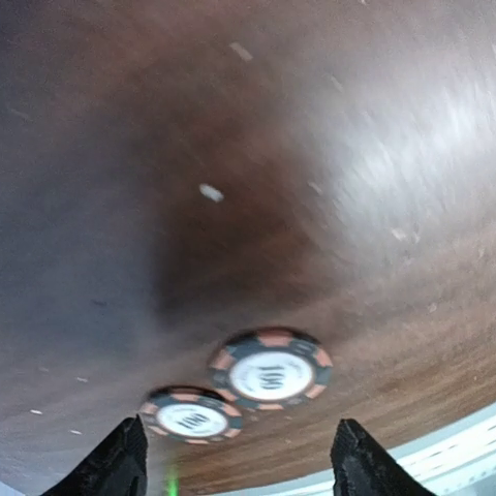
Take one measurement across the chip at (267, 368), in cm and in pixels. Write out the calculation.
Physical span ~ 4.1 cm
Endpoints: (212, 375), (331, 362)
Span in the image = sqrt((331 - 212)**2 + (375 - 362)**2) = 120 px
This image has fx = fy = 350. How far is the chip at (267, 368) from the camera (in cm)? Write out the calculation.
Depth = focal length * physical span / span in the image = 350 * 4.1 / 120 = 12.0 cm
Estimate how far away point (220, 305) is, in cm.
9.9
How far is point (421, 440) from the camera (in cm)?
15.4
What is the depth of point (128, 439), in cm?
8.0
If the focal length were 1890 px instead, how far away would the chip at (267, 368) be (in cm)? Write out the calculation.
Depth = focal length * physical span / span in the image = 1890 * 4.1 / 120 = 64.6 cm
